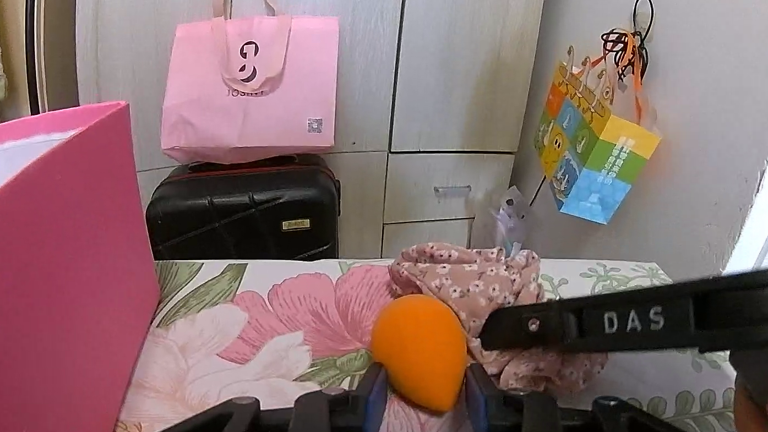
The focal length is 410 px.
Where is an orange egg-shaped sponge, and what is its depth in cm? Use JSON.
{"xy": [418, 338], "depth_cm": 14.4}
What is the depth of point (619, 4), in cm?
60.4
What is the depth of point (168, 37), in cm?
58.5
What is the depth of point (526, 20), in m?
0.814
